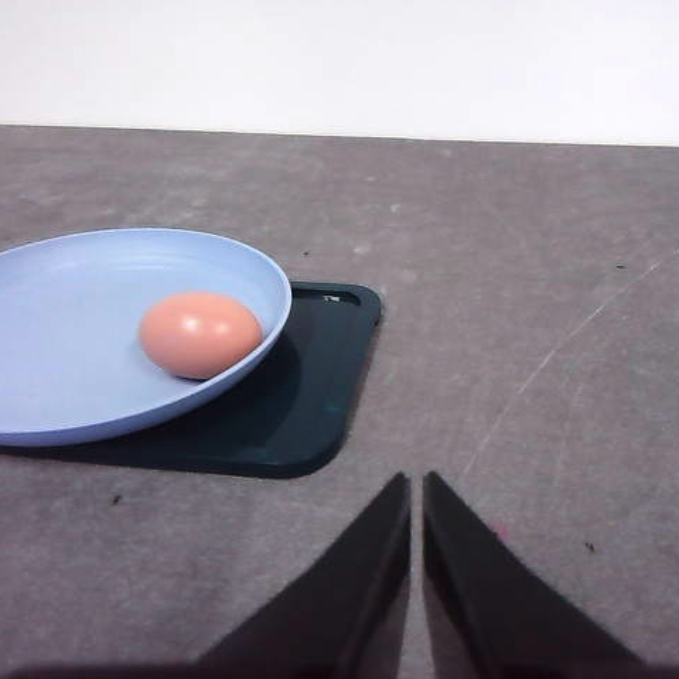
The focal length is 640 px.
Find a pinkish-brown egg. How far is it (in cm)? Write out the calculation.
Position in the image: (195, 335)
Edge pixels: (153, 361), (239, 304)
Size in the image = √((239 - 153)² + (361 - 304)²) = 103 px
Actual size ≈ 4.9 cm
Distance from the camera = focal length × actual size / size in the image = 640 × 4.9 / 103 = 30.4 cm
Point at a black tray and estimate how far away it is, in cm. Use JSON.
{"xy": [277, 425], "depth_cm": 30.3}
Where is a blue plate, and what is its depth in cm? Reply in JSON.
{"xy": [51, 367], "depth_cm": 33.1}
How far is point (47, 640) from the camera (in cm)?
21.8
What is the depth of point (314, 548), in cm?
25.2
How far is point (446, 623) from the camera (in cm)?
8.8
